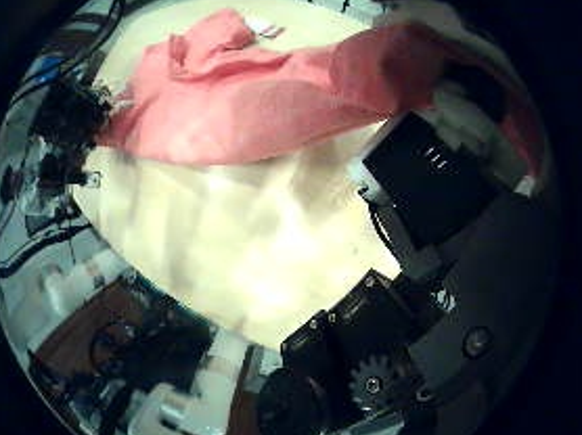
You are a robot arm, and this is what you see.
In this image, the depth of the spot at pixel <264, 254> is roughly 10.7 inches.
In camera coordinates, the spot at pixel <158, 189> has a depth of 9.6 inches.
In camera coordinates, the spot at pixel <300, 306> has a depth of 11.9 inches.
The spot at pixel <233, 314> sits 12.5 inches from the camera.
In the real scene, the spot at pixel <264, 254> and the spot at pixel <233, 314> are separated by 7.5 inches, point to point.
The z-distance from the camera to the spot at pixel <296, 293> is 11.6 inches.
The camera is separated from the spot at pixel <178, 212> by 10.1 inches.
The estimated depth of the spot at pixel <317, 243> from the camera is 10.4 inches.
